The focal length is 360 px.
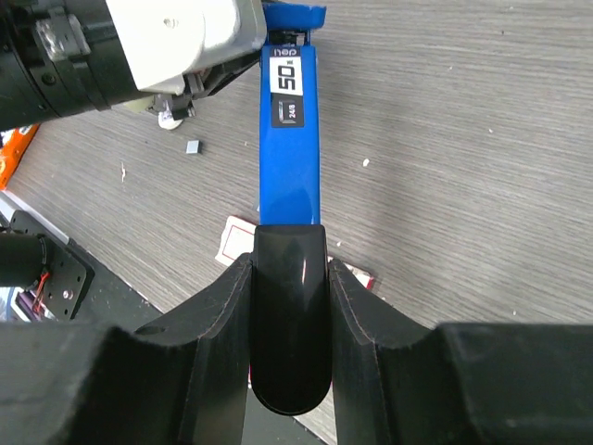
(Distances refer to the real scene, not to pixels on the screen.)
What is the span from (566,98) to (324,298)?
0.195 meters

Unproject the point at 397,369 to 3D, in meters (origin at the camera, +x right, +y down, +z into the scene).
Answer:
(0.014, 0.020, 0.050)

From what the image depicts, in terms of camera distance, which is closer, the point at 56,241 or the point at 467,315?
the point at 467,315

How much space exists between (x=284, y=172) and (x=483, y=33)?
0.193 meters

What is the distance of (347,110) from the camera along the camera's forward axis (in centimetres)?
27.5

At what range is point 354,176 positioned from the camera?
265 mm

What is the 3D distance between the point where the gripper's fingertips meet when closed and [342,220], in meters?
0.122

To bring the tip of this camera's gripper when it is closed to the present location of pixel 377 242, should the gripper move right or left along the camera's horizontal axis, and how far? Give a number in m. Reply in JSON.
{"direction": "right", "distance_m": 0.057}

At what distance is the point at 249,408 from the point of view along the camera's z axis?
27.8 cm

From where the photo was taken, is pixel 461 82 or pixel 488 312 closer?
pixel 488 312

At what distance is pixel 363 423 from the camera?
0.247 feet

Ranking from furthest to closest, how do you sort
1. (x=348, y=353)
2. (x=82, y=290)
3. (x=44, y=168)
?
(x=44, y=168) → (x=82, y=290) → (x=348, y=353)

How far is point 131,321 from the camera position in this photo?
357 millimetres

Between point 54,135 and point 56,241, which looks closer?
point 56,241

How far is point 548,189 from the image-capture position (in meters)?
0.205

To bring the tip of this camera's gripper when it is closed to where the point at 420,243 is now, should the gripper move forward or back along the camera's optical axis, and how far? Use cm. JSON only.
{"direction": "forward", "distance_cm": 8.6}

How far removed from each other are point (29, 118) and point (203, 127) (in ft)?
0.589

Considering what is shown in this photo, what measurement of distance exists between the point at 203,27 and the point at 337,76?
19.2cm

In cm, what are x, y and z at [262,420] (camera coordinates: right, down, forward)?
(-2.7, 14.9, 27.2)

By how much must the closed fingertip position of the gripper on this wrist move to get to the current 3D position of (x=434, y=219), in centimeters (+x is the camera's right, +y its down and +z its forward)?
(9.1, -2.0, 8.4)

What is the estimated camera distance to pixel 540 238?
0.669ft

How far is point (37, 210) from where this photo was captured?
47.8 cm

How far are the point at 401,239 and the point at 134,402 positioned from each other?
215 millimetres

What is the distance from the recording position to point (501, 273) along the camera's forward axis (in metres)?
0.211

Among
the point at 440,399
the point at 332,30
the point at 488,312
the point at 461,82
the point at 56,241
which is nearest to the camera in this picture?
the point at 440,399

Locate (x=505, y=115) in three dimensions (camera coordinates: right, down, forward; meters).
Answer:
(0.128, -0.066, 0.222)

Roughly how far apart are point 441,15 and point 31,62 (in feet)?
0.815
